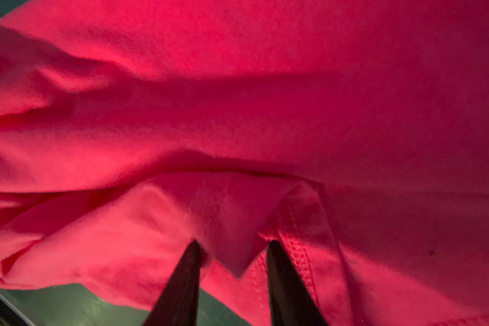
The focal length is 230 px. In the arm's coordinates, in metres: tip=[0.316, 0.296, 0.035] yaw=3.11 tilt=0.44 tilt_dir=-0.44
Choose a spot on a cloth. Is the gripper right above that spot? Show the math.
Cloth: pixel (241, 89)
Going straight down, the gripper lands at: (238, 234)
Gap right in the image ≈ 0.000 m
Gap up in the image ≈ 0.063 m
Image right, in the arm's axes = (cos(yaw), sin(yaw)) = (cos(3.11), sin(3.11)) = (-1.000, 0.032)
Image up, in the arm's axes = (-sin(yaw), cos(yaw)) = (-0.032, -1.000)
Move = gap right × image right + gap up × image up = 0.000 × (-1.000, 0.032) + 0.063 × (-0.032, -1.000) = (-0.002, -0.063) m
New position = tip + move = (0.316, 0.296) + (-0.002, -0.063) = (0.314, 0.233) m
Length of the move = √((-0.002)² + (-0.063)²) = 0.063 m
Lined up (within 0.02 m)? 0.063 ≥ 0.02, so no
